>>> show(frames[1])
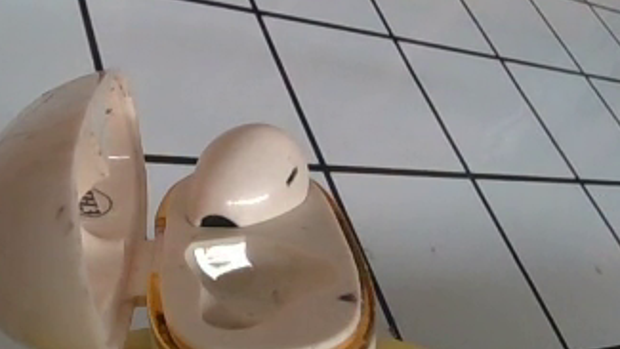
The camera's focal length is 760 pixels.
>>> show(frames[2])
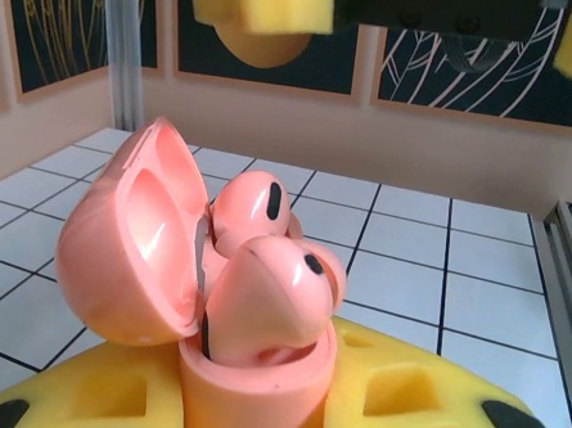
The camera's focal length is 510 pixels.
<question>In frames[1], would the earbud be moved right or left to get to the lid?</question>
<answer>left</answer>
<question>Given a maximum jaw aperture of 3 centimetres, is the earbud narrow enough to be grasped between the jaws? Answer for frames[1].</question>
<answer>yes</answer>
